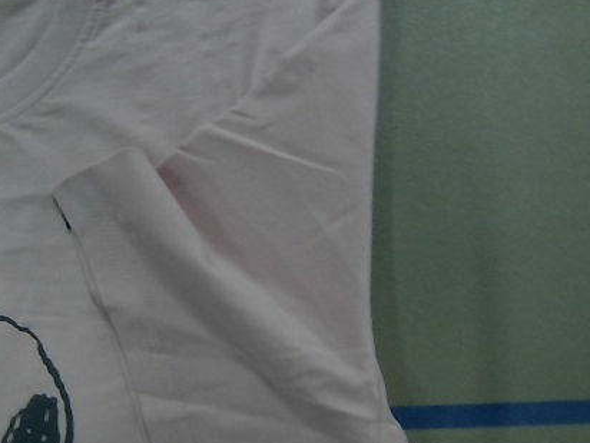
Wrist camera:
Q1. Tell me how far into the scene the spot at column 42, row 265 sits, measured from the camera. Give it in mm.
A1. 299 mm

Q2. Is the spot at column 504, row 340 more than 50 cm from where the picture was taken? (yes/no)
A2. no

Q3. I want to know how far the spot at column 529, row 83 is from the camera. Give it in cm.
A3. 29.4 cm

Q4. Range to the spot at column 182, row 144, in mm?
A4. 304 mm

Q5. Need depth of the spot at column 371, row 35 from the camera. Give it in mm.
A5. 304 mm

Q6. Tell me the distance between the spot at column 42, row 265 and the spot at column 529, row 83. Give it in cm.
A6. 23.0 cm

